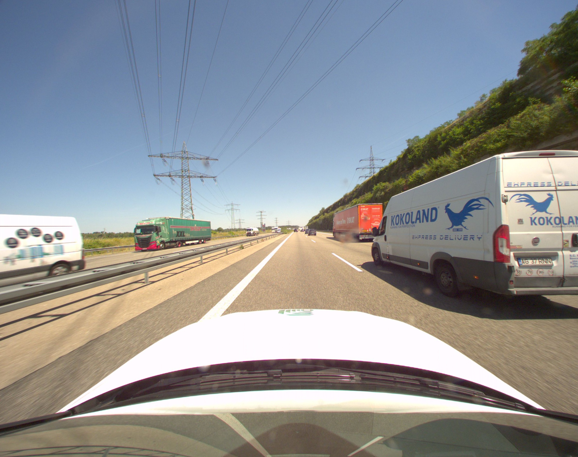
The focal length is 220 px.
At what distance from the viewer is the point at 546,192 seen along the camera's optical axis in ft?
9.35

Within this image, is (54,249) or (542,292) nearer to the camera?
(542,292)

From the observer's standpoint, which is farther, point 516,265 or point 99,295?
point 99,295

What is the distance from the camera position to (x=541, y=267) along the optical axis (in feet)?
9.42

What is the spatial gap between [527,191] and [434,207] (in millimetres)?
2045

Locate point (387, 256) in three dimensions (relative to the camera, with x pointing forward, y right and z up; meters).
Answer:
(7.71, 3.36, -1.04)

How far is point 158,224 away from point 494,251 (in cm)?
2973

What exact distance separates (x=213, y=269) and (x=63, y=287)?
4.90 m

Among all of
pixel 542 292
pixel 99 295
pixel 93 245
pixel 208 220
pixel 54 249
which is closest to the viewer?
pixel 542 292

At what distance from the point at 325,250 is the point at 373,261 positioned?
17.4ft

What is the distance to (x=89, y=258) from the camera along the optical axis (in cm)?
898

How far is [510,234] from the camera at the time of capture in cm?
329

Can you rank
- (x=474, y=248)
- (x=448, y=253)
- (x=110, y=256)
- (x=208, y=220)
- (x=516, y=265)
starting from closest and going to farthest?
(x=516, y=265) < (x=474, y=248) < (x=448, y=253) < (x=110, y=256) < (x=208, y=220)

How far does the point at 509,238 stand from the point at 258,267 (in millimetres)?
7409

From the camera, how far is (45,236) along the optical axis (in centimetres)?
754

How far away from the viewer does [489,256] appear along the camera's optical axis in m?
3.64

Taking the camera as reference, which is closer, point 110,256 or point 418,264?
point 418,264

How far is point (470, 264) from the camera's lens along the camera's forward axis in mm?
4032

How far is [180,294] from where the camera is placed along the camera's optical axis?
5.23 metres

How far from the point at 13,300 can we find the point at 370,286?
669 centimetres

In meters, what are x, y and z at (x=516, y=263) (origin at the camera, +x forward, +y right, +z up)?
(3.19, 3.30, -0.53)

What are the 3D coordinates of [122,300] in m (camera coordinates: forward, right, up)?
(4.99, -3.93, -1.66)

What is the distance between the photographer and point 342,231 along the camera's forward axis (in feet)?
101
